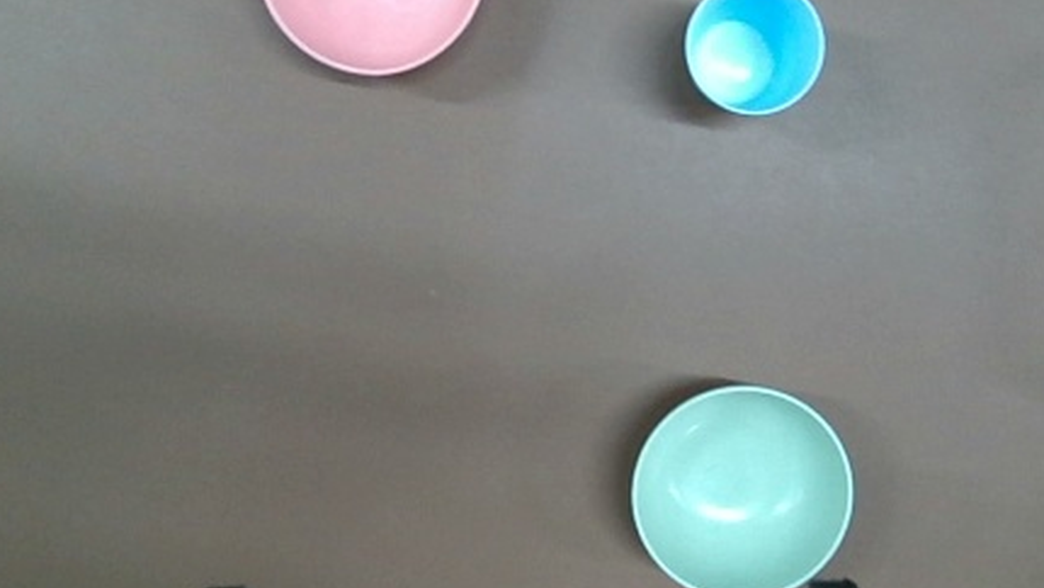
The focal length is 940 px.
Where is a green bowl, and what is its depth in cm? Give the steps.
Position in the image: (744, 479)
Opposite edges: (665, 570), (819, 416)
Apparent size = √((819 - 665)² + (570 - 416)²) = 218 px
Physical size ≈ 13.8 cm
Depth = focal length · physical size / apparent size = 940 · 13.8 / 218 = 59.5 cm
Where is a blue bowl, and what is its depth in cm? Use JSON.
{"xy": [753, 35], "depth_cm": 58.8}
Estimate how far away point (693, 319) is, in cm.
61.5
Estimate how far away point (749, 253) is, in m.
0.611
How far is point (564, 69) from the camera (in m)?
0.600
